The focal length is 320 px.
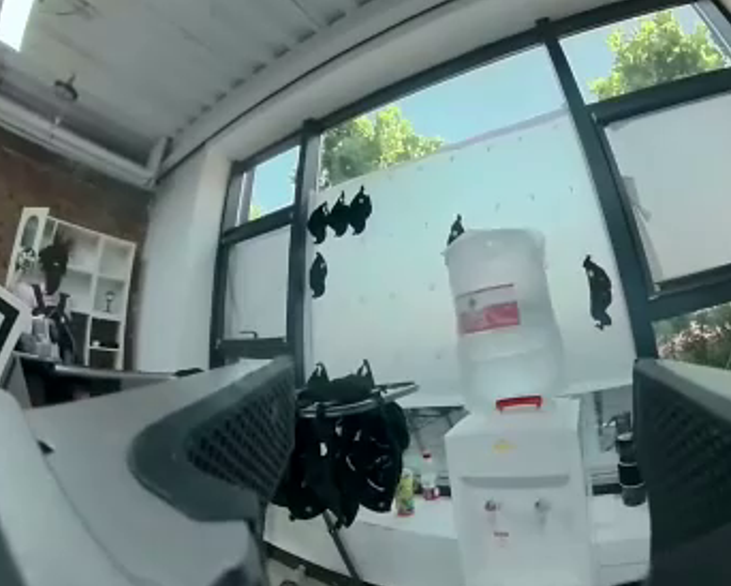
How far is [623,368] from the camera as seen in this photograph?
3.157ft

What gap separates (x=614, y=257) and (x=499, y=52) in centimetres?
130.2

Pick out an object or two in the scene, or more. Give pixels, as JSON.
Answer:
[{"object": "dispenser", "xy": [514, 531]}]

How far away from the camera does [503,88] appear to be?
1346 mm

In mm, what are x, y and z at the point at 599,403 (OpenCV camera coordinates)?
(844, 469, 1023)

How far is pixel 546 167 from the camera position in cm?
118.9

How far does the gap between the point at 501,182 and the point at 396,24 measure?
3.673 feet

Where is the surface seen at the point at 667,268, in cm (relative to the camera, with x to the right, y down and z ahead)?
(107.3, -2.8, 84.4)

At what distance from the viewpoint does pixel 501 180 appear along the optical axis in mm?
1326

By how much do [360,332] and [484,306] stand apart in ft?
3.545

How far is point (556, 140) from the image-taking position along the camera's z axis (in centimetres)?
115.8

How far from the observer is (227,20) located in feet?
5.303

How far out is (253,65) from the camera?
2026 millimetres

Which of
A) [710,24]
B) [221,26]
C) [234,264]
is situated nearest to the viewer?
[710,24]

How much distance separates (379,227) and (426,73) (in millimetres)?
1000

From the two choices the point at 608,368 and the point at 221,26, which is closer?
the point at 608,368

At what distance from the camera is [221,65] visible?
2.022 m

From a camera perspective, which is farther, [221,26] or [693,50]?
[221,26]
